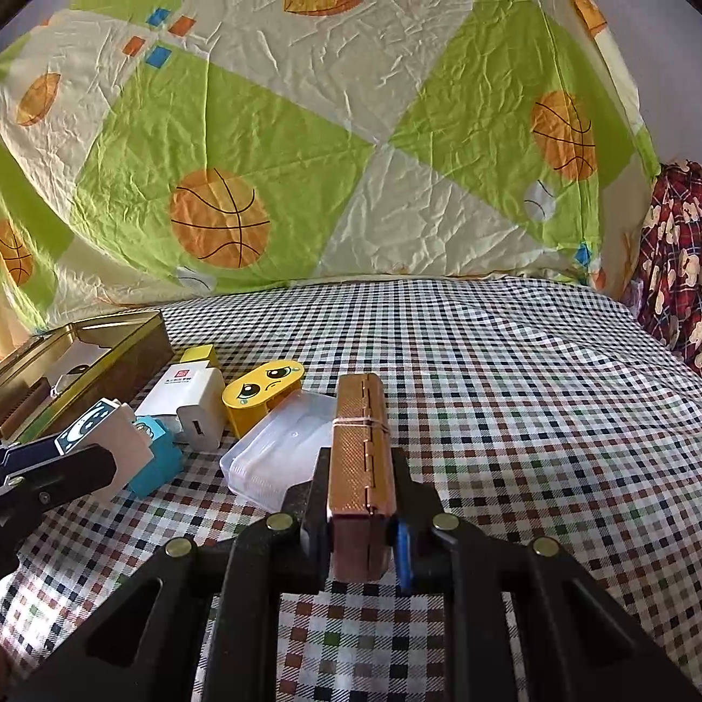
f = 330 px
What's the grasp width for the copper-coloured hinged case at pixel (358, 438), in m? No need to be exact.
0.02
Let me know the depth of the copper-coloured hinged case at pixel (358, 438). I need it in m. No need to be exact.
0.10
